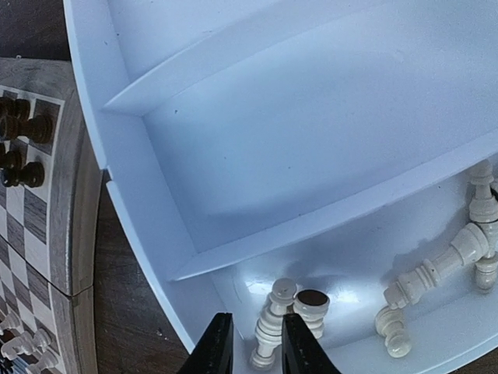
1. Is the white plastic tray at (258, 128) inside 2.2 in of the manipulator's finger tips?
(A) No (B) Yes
A
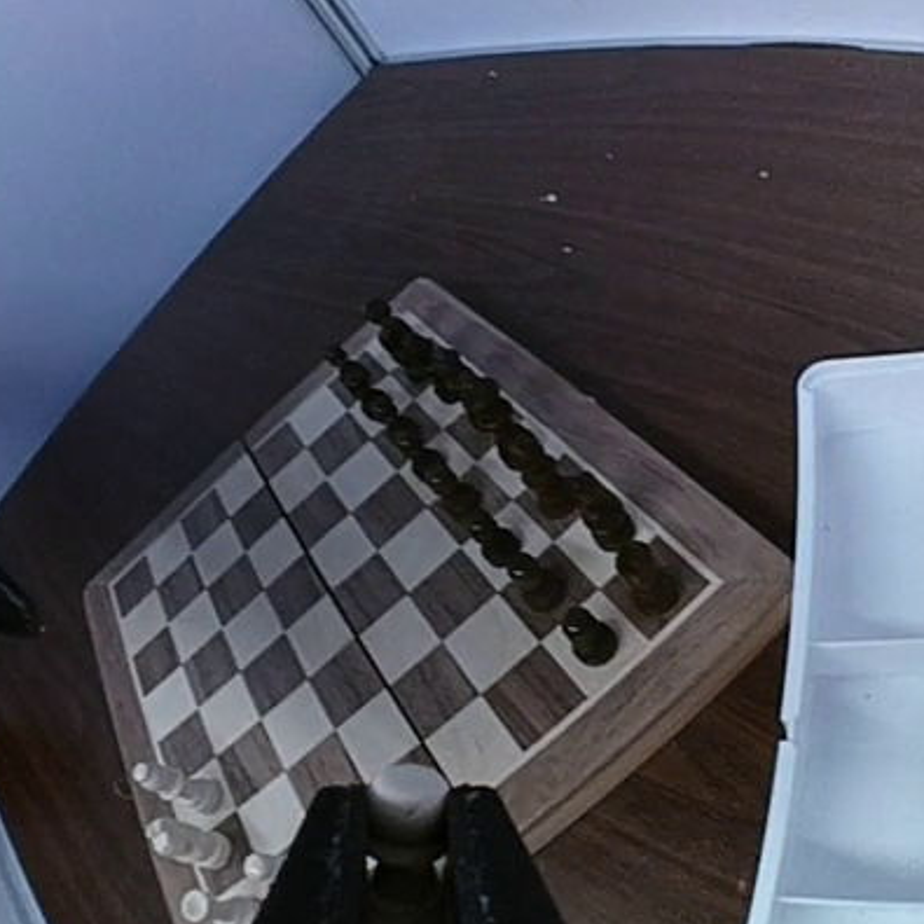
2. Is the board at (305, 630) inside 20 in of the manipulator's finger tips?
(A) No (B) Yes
B
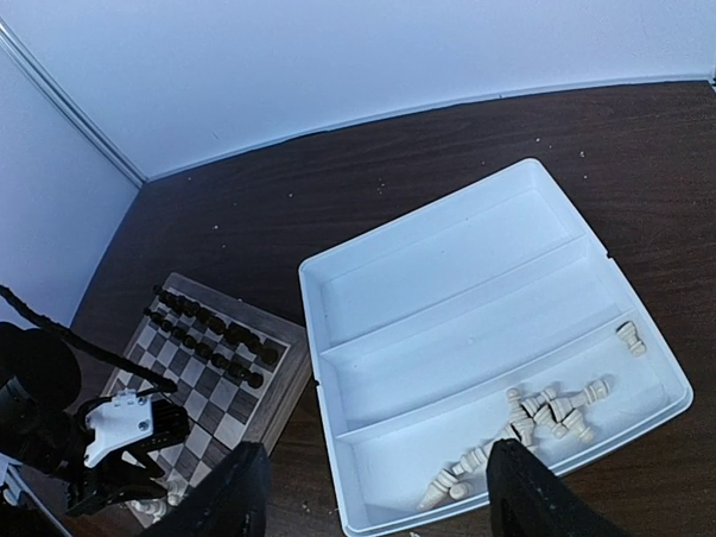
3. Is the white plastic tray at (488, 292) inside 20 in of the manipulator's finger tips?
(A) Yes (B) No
A
